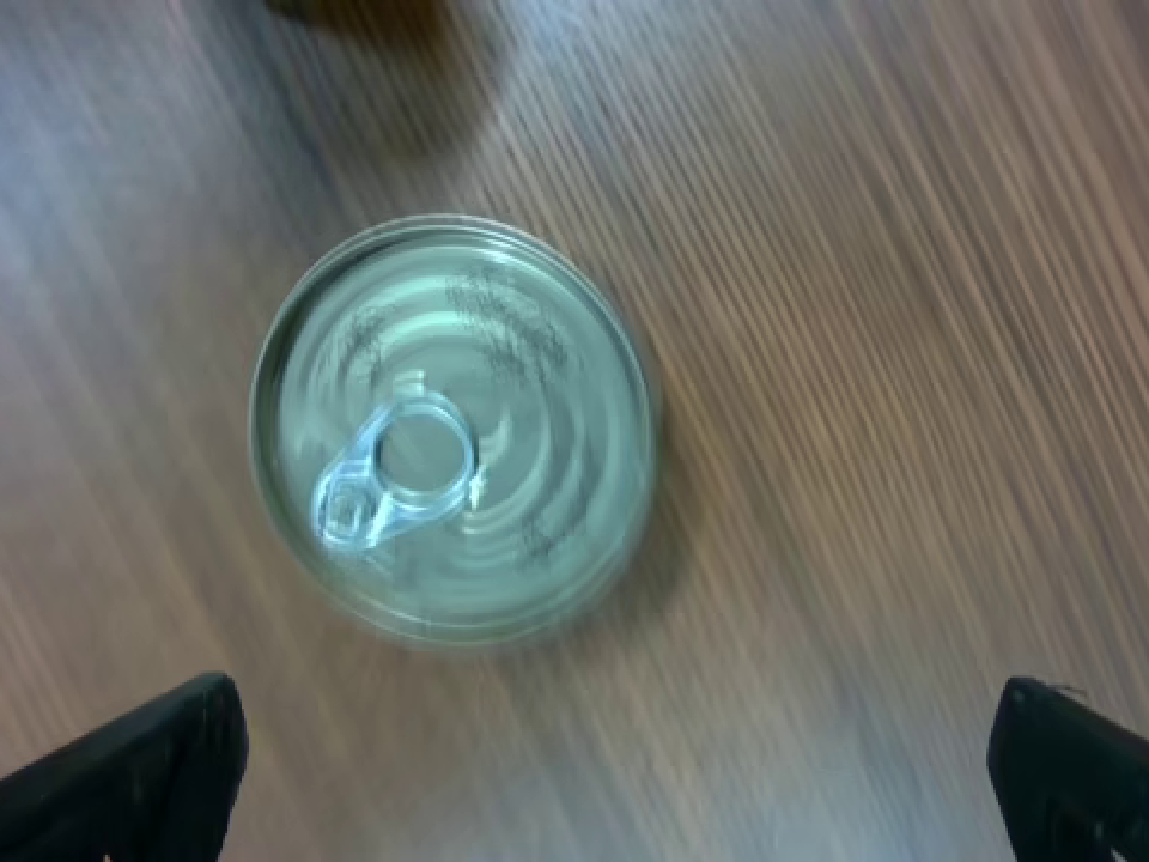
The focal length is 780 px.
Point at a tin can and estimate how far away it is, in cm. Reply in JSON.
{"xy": [451, 417], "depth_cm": 14.1}
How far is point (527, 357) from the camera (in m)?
0.138
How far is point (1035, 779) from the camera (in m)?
0.085
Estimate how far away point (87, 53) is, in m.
0.176
